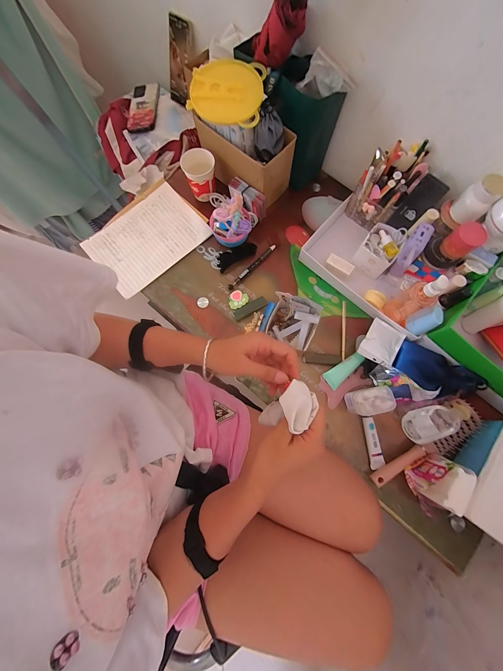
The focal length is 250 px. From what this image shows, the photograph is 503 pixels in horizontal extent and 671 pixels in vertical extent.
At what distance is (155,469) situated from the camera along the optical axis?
31.3 cm

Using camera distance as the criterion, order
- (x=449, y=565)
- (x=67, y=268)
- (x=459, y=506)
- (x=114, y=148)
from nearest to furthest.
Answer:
(x=67, y=268) < (x=459, y=506) < (x=449, y=565) < (x=114, y=148)

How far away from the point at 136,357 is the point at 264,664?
0.899m

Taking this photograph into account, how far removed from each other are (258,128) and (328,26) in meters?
0.194

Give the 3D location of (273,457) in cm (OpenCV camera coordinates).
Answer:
(2.5, 14.2, 29.0)

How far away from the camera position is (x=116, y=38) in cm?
90.8

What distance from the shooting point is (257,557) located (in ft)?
1.191

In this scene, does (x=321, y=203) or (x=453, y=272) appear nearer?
(x=453, y=272)

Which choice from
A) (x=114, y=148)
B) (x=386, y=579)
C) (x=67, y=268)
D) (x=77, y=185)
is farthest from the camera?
(x=77, y=185)

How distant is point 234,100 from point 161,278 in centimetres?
35.9

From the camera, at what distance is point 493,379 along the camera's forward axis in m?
0.415

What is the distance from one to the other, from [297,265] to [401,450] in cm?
43.4

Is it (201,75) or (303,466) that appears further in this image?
(201,75)

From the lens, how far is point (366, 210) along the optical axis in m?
0.541

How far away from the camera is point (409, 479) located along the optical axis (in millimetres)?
440

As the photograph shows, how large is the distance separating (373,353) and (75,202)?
3.546 feet

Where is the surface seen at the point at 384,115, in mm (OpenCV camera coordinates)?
(245, -405, 461)

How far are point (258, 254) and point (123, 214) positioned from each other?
1.093 ft

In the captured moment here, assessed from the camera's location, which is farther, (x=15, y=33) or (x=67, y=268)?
(x=15, y=33)

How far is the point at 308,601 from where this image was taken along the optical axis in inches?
12.62

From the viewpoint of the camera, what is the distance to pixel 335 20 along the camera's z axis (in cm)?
42.4

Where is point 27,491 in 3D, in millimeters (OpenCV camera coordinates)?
(-148, 103, 165)

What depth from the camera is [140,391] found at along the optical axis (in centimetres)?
31.3
